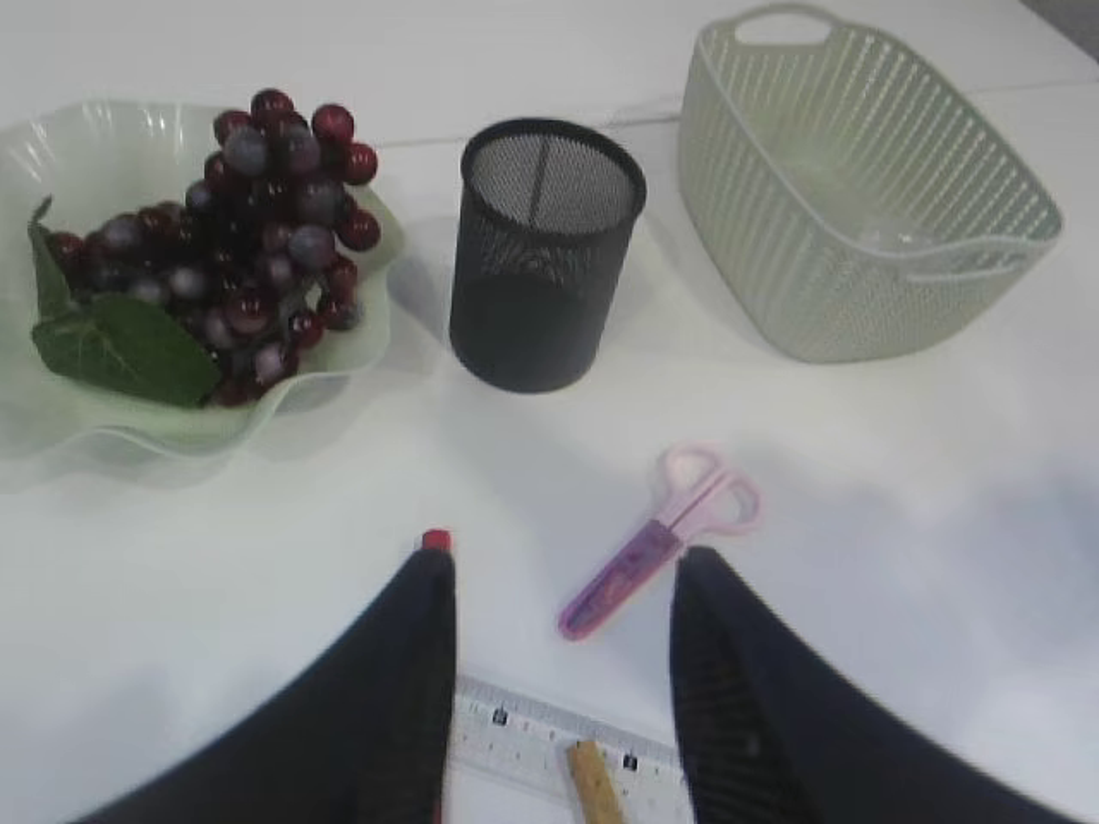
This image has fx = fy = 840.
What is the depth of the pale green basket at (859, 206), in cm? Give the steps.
Actual size ~ 18.2 cm
Edges: (720, 276), (948, 80)
Apparent size = sqrt((948 - 720)**2 + (276 - 80)**2) = 301 px
Distance from the camera = focal length * actual size / apparent size = 840 * 18.2 / 301 = 50.8 cm
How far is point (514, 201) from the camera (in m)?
0.425
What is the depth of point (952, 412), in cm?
46.4
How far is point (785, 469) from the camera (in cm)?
42.0
